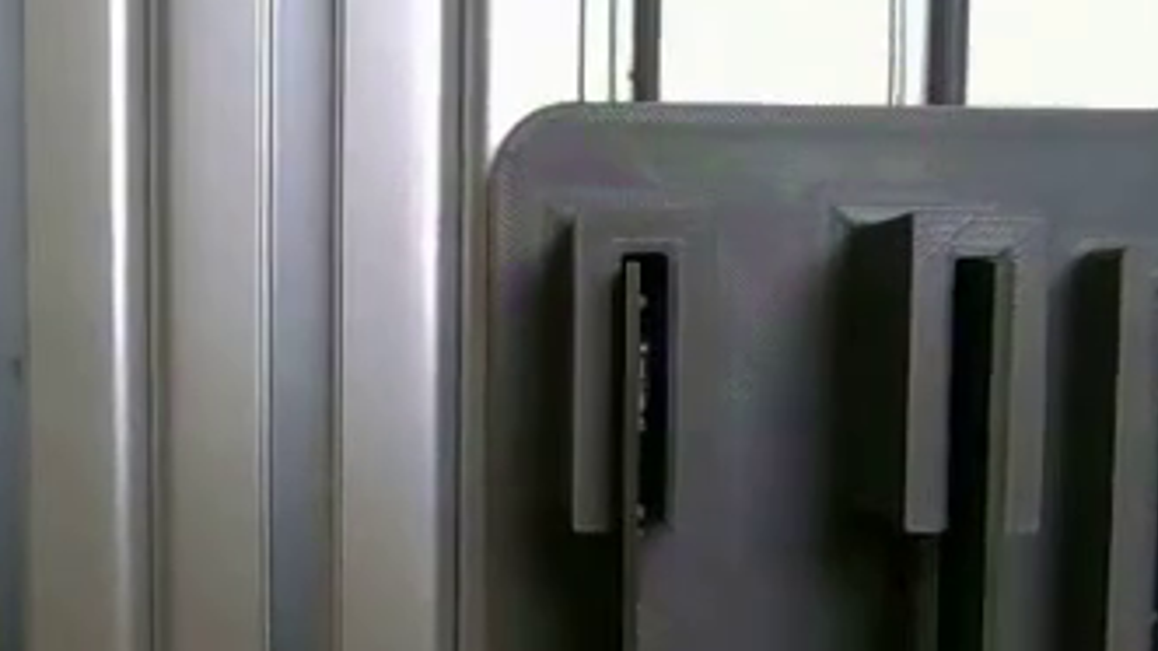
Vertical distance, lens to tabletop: 7.0 in
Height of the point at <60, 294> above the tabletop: 0.0 in
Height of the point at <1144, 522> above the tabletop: 0.7 in
